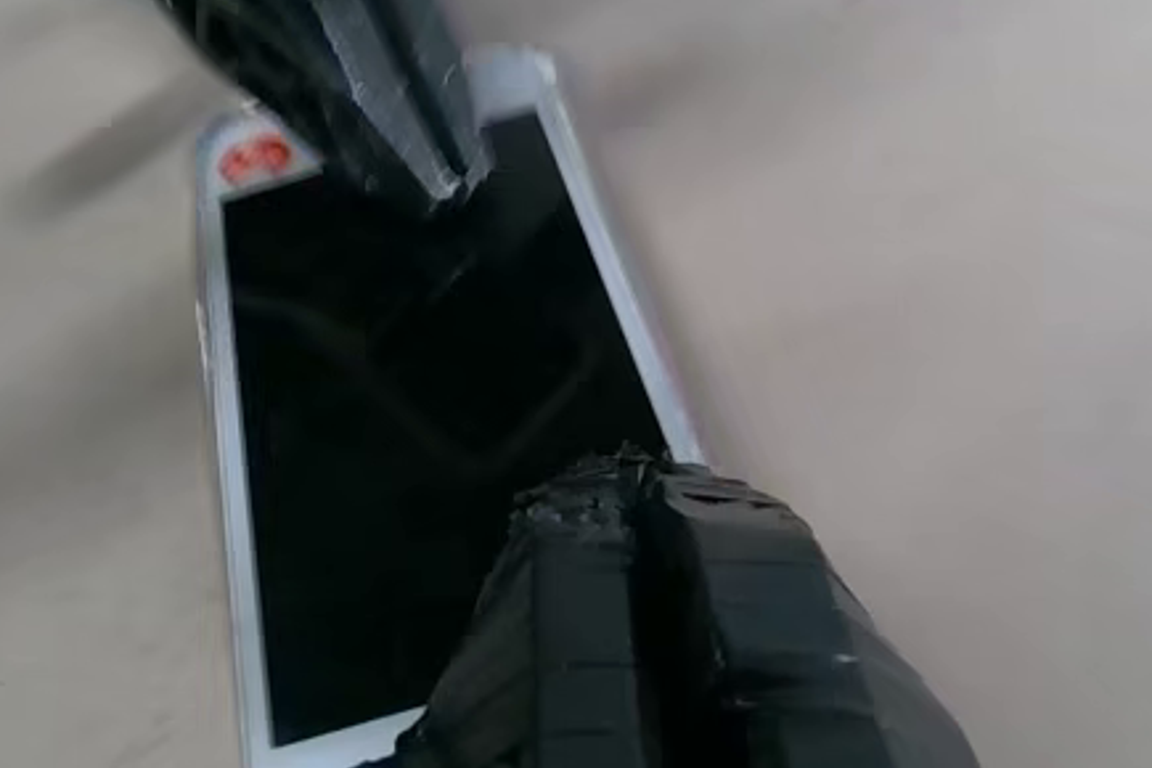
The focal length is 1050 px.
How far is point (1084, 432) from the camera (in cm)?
12.3
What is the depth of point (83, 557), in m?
0.134
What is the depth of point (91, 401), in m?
0.146
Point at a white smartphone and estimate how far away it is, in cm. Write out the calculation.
Location: (372, 303)
Opposite edges: (221, 494), (701, 447)
Size in the image = sqrt((701 - 221)^2 + (494 - 447)^2) = 482 px
Physical size ≈ 6.3 cm
Depth = focal length * physical size / size in the image = 1050 * 6.3 / 482 = 13.7 cm
